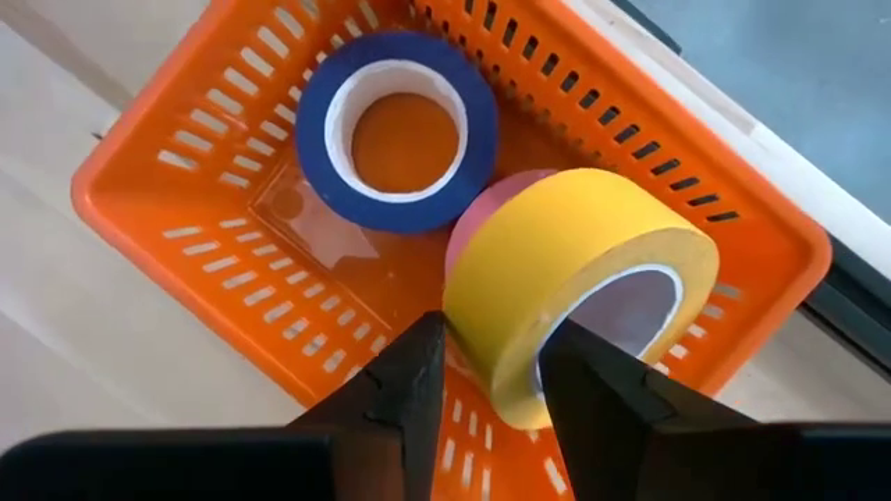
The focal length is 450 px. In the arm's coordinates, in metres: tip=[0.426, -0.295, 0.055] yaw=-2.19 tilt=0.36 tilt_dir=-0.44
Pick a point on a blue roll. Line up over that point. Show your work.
Blue roll: pixel (397, 132)
Spot straight below the gripper: (500, 328)
Error right in the picture ≈ -0.036 m
Error up in the picture ≈ 0.062 m
Picture right, in the arm's axes = (cos(yaw), sin(yaw)) = (cos(-2.19), sin(-2.19)) = (-0.580, -0.814)
Picture up, in the arm's axes = (-sin(yaw), cos(yaw)) = (0.814, -0.580)
Move = error right × picture right + error up × picture up = -0.036 × (-0.580, -0.814) + 0.062 × (0.814, -0.580) = (0.071, -0.007) m
New position = tip + move = (0.426, -0.295) + (0.071, -0.007) = (0.497, -0.302) m
Length of the move = √(0.071² + (-0.007)²) = 0.071 m
Lined up before the move (within 0.02 m)? 0.071 ≥ 0.02, so no
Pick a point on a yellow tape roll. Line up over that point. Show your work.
Yellow tape roll: pixel (585, 265)
Spot straight below the gripper: (500, 328)
Error right in the picture ≈ 0.014 m
Error up in the picture ≈ 0.016 m
Picture right, in the arm's axes = (cos(yaw), sin(yaw)) = (cos(-2.19), sin(-2.19)) = (-0.580, -0.814)
Picture up, in the arm's axes = (-sin(yaw), cos(yaw)) = (0.814, -0.580)
Move = error right × picture right + error up × picture up = 0.014 × (-0.580, -0.814) + 0.016 × (0.814, -0.580) = (0.005, -0.021) m
New position = tip + move = (0.426, -0.295) + (0.005, -0.021) = (0.431, -0.316) m
Length of the move = √(0.005² + (-0.021)²) = 0.022 m
Lined up before the move (within 0.02 m)? 0.022 ≥ 0.02, so no
